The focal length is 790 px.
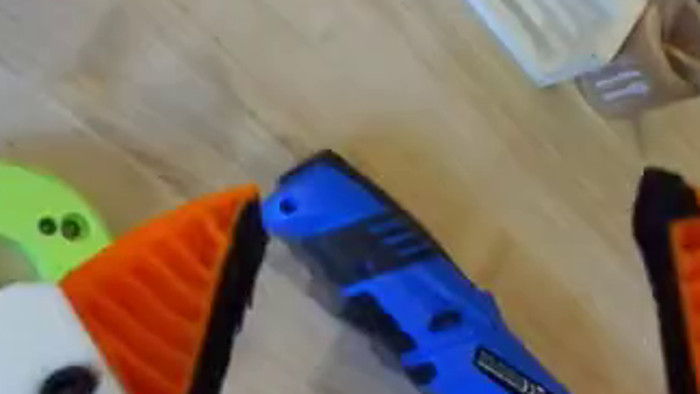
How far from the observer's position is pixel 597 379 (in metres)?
0.419

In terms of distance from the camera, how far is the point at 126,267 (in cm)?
15.0

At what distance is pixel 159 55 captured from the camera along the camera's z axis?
1.099 ft

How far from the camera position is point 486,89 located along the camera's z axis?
41.8cm

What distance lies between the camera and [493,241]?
402 millimetres

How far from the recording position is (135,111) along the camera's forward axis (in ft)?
1.069

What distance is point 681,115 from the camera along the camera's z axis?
1.622 feet

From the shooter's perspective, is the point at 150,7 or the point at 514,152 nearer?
the point at 150,7

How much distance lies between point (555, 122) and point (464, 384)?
174mm

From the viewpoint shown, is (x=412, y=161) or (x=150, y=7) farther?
(x=412, y=161)

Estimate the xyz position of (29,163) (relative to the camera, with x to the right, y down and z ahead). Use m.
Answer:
(-0.117, -0.012, 0.304)

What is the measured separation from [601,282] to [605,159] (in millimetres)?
73

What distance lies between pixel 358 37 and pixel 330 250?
118 mm

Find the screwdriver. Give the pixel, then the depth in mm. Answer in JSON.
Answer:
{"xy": [432, 332], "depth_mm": 330}

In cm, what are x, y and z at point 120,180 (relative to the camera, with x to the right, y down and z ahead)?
(-8.8, -0.6, 31.8)

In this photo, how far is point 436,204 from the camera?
38.8 centimetres

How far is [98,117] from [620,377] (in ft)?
0.981

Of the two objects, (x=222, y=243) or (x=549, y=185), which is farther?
(x=549, y=185)
